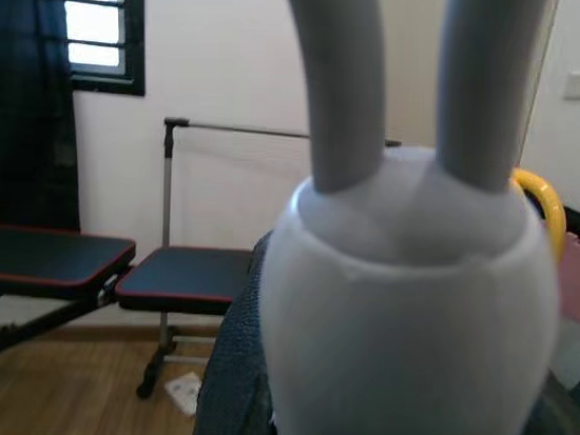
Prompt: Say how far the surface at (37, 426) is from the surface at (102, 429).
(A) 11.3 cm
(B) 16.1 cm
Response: (B)

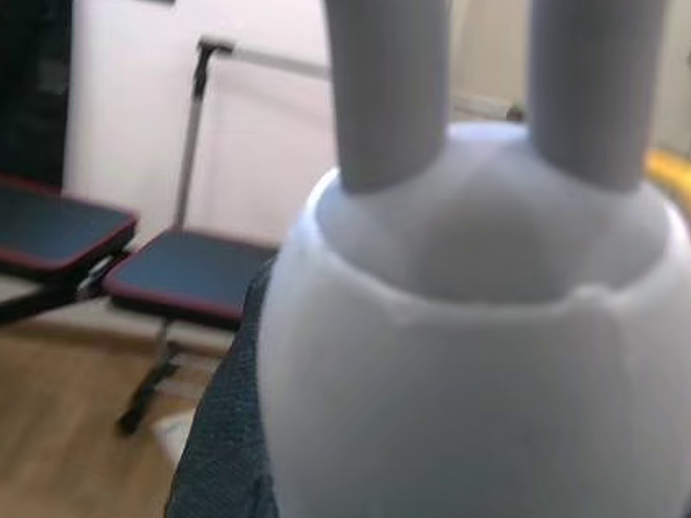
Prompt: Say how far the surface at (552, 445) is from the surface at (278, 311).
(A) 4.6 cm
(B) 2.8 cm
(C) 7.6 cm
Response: (B)

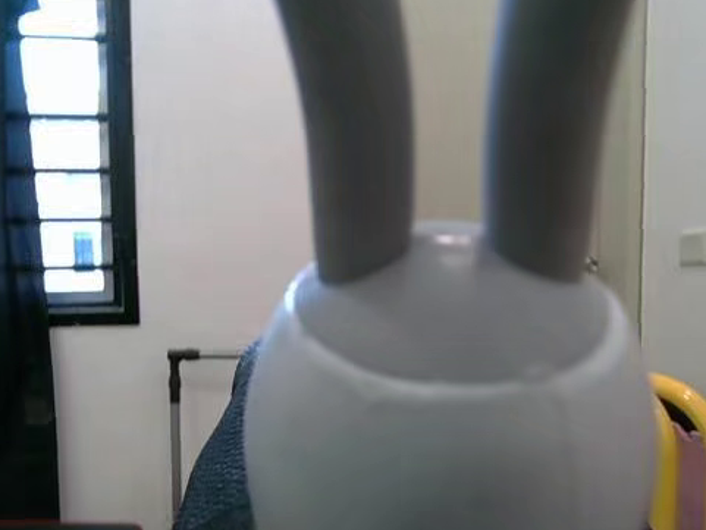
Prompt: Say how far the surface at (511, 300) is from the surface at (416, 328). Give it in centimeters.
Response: 1.0 cm.

